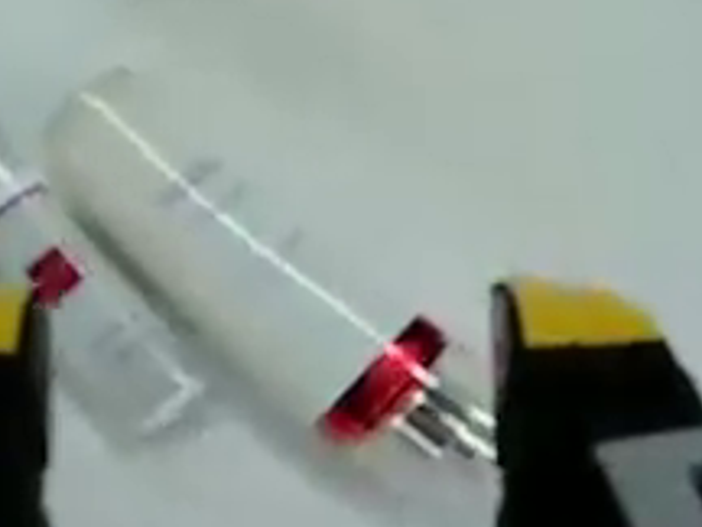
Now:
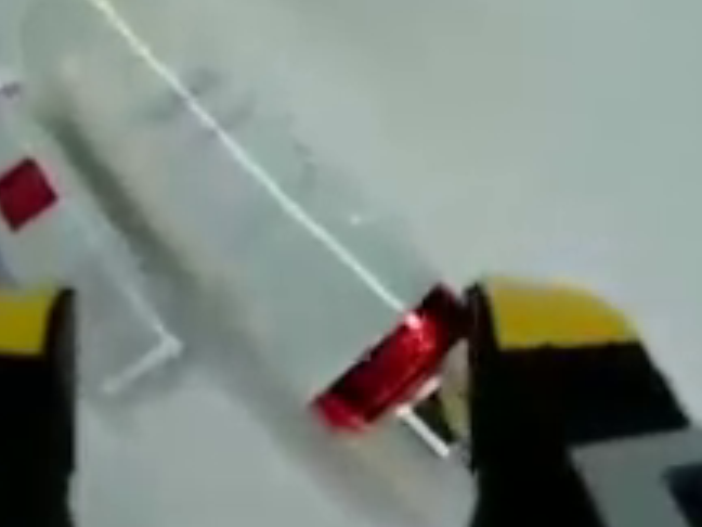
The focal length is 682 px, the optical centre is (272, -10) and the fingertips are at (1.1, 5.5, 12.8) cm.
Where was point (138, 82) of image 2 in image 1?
[144, 177]
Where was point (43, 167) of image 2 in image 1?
[68, 253]
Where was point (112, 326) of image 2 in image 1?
[139, 377]
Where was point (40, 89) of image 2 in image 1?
[61, 188]
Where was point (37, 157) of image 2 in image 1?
[62, 246]
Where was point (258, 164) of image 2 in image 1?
[254, 236]
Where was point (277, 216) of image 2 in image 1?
[275, 277]
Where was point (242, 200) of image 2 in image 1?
[243, 266]
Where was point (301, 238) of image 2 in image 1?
[297, 293]
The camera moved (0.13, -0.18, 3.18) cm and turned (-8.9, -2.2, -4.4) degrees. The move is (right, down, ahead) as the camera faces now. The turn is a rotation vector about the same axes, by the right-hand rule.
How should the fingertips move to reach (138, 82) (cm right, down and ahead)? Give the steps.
In image 1: (144, 177)
Lens distortion: too large to triangulate
Estimated depth ≈ 15.8 cm
Right of the camera = (x − centre x) × depth ÷ focal length = (138 − 272) × 15.8 ÷ 682 = -3.1 cm
Down from the camera = (y − centre y) × depth ÷ focal length = (82 − (-10)) × 15.8 ÷ 682 = 2.1 cm
Offset = (right, down, depth) − fingertips = (-3.1, 2.1, 15.8) − (1.1, 5.5, 12.8) = (-4.2, -3.4, 3.0) cm
If I closed now, would that point be between the fingertips? no
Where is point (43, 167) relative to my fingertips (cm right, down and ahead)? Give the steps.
In image 1: (68, 253)
Lens distortion: too large to triangulate
Estimated depth ≈ 15.1 cm
Right of the camera ≈ -5.4 cm
Down from the camera ≈ 4.2 cm
Offset = (right, down, depth) − fingertips = (-5.4, 4.2, 15.1) − (1.1, 5.5, 12.8) = (-6.5, -1.3, 2.3) cm
If I closed now, would that point be between the fingertips? no
